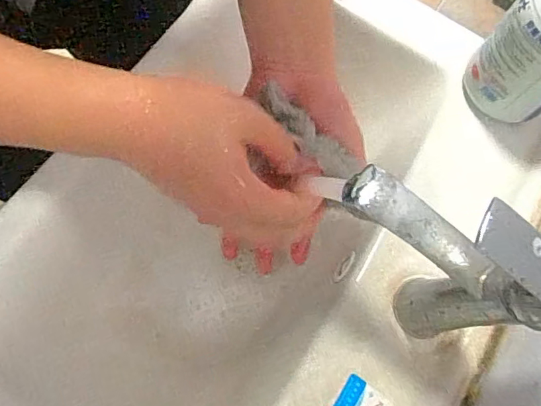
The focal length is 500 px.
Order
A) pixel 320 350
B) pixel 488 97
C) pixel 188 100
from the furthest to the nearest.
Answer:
pixel 488 97 → pixel 320 350 → pixel 188 100

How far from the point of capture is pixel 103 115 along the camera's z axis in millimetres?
270

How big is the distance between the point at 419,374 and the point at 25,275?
0.297 m

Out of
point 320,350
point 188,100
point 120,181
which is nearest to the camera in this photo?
point 188,100

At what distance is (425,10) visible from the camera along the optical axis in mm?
469

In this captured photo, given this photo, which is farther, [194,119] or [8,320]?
[8,320]

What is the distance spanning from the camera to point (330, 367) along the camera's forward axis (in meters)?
0.354

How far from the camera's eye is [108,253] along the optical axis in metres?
0.434

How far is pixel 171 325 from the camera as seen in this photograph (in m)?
0.452

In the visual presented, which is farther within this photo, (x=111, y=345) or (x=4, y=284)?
(x=111, y=345)

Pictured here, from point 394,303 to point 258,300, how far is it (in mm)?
145

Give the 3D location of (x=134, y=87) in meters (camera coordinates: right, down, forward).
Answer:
(-0.075, -0.064, 0.273)

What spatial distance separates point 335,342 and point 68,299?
20.9 cm

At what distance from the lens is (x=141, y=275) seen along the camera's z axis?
17.68 inches

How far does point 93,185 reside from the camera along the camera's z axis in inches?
16.96

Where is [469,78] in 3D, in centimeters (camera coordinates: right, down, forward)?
(17.2, -10.8, 41.8)

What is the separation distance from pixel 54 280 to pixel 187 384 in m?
0.139

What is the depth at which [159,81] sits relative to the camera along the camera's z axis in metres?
0.276

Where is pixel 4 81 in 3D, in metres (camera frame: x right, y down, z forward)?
(-0.132, -0.061, 0.248)

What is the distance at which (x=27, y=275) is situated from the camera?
15.00 inches

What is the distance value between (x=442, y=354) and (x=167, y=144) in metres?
0.250

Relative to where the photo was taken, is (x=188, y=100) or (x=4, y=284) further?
(x=4, y=284)

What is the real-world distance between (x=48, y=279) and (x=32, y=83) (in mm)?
189
